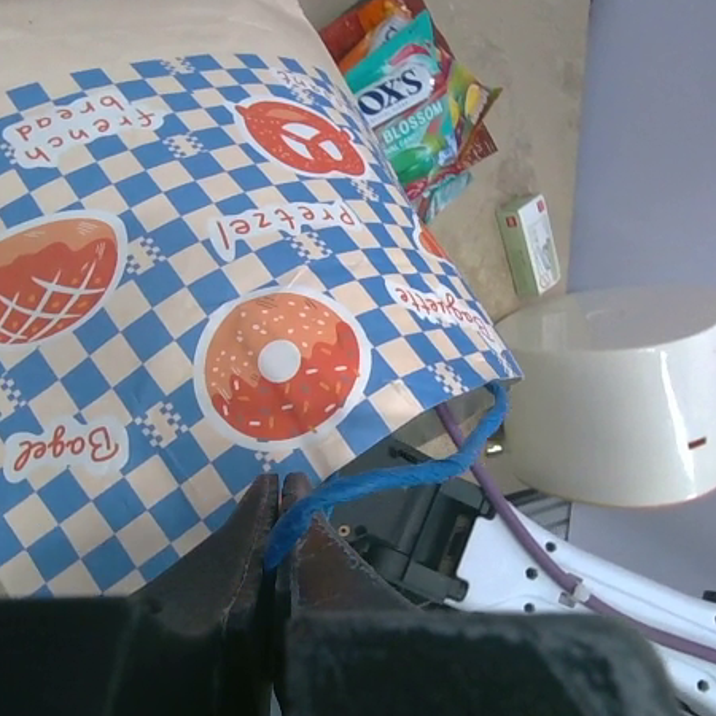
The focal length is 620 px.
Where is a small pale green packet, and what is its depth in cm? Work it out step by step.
Pixel: (532, 245)
Edge pixels: (517, 197), (541, 295)
Size in pixels = √((541 - 517)² + (295 - 197)²) = 101 px
Actual size ≈ 12.1 cm
Depth = focal length × actual size / size in pixels = 620 × 12.1 / 101 = 74.3 cm
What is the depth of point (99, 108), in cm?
20.3
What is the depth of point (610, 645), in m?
0.033
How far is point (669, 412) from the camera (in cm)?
57.0
